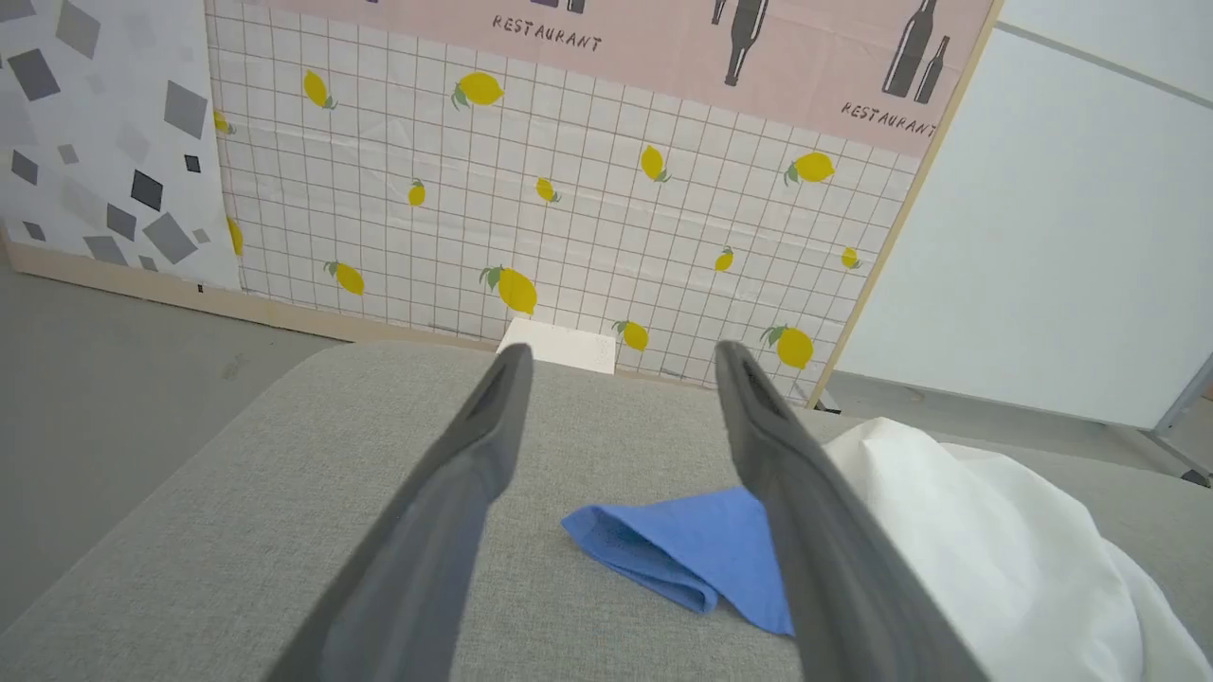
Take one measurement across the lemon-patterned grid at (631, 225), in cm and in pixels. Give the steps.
Real span ≈ 124.8 cm
Edge pixels: (219, 143), (868, 273)
Span in pixels = sqrt((868 - 219)^2 + (273 - 143)^2) = 662 px
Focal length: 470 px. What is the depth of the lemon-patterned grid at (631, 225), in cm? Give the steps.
Distance = focal length * real span / span in pixels = 470 * 124.8 / 662 = 88.6 cm
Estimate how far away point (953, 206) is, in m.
1.022
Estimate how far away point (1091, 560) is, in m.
0.249
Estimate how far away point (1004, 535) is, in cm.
26.8
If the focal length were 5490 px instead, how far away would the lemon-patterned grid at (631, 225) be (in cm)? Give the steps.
Distance = focal length * real span / span in pixels = 5490 * 124.8 / 662 = 1035.0 cm
